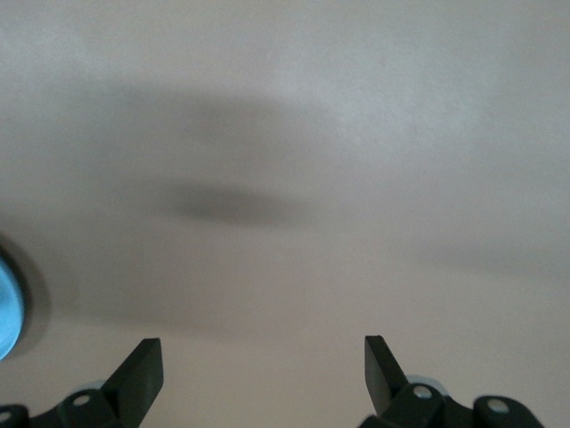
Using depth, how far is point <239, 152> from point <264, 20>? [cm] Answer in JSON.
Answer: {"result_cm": 12.7}
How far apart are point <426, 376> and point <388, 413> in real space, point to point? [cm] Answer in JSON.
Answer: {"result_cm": 41.0}
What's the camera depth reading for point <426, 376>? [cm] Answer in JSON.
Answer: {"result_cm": 44.1}
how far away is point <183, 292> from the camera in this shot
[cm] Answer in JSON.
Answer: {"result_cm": 41.6}
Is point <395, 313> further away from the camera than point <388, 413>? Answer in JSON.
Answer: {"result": true}
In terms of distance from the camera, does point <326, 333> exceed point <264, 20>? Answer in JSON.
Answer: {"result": true}
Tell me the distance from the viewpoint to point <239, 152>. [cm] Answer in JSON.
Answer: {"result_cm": 36.3}
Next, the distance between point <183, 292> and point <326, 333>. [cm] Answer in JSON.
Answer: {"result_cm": 18.2}
